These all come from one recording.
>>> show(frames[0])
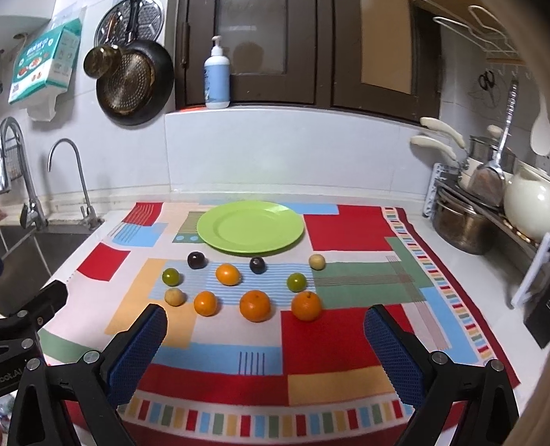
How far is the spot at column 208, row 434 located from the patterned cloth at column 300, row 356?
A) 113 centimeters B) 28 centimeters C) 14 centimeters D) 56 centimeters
C

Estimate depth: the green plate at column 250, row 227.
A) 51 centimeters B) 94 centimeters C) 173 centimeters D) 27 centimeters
A

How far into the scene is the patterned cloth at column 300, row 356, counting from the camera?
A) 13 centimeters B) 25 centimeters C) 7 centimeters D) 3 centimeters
B

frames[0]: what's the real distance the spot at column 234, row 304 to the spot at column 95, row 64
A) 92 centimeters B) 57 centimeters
B

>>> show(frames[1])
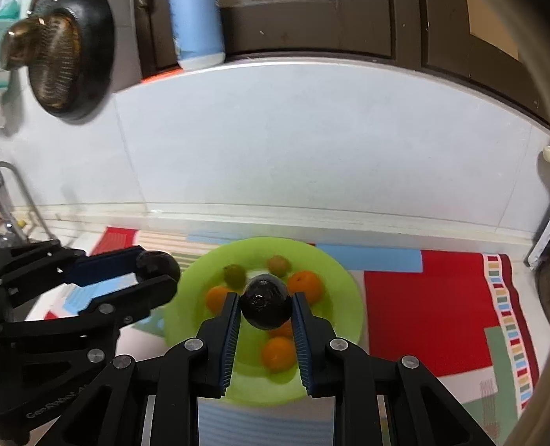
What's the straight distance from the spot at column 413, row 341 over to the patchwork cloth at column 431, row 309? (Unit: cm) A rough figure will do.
5 centimeters

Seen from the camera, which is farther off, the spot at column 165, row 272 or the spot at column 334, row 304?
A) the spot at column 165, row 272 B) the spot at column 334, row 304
B

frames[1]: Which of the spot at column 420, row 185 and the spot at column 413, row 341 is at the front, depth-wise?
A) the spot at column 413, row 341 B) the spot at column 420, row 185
A

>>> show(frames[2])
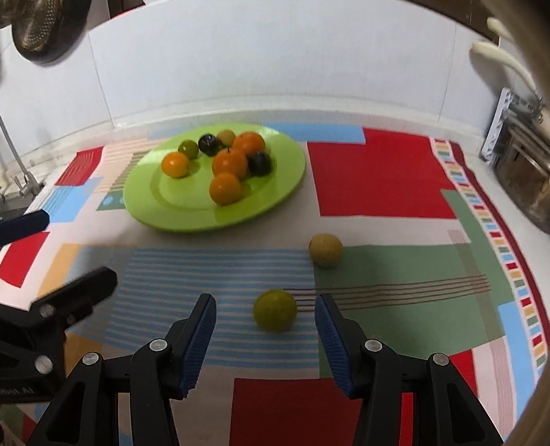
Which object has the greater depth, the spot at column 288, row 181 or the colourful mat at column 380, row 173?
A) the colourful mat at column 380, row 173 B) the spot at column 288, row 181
A

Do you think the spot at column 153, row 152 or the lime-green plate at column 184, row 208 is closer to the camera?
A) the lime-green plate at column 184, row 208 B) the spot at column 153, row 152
A

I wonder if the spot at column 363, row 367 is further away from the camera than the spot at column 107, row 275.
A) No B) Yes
A

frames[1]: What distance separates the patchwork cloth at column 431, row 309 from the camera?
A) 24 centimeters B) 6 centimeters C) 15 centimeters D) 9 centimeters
A

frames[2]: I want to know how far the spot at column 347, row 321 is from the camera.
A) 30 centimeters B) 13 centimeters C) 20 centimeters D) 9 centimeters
D

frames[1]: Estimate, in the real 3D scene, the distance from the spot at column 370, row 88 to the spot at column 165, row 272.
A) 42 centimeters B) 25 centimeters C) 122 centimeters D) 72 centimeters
B

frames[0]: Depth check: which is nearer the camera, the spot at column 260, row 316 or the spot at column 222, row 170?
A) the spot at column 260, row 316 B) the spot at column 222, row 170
A

